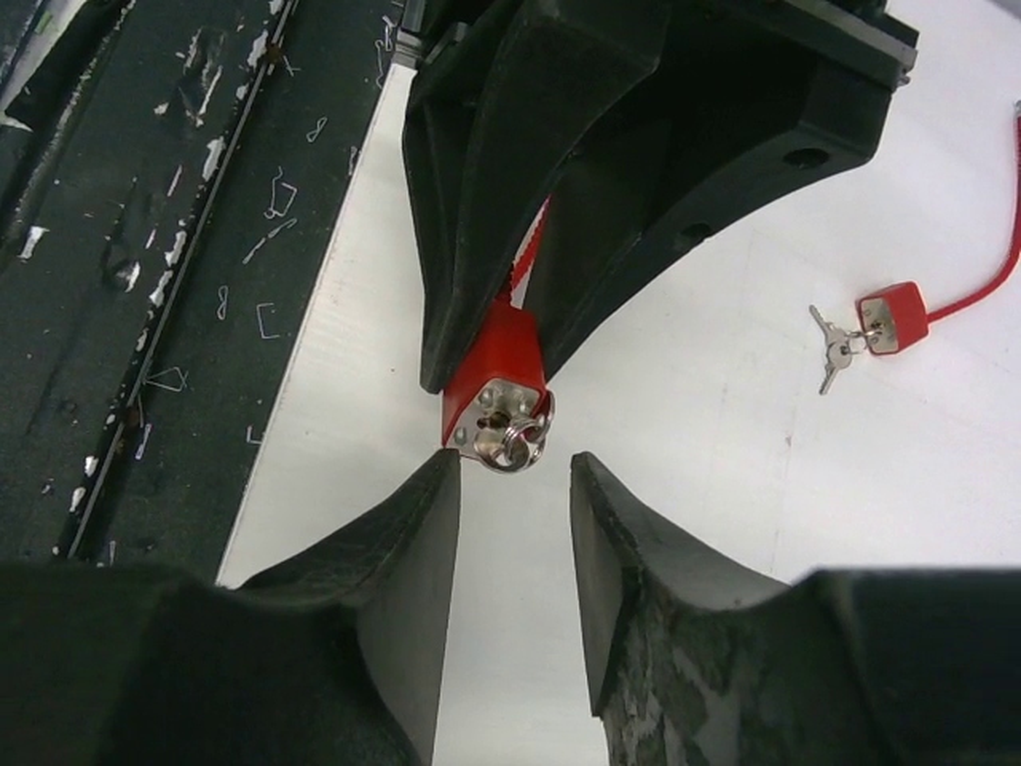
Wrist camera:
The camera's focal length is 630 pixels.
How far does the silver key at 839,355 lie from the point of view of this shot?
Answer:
about 0.333 metres
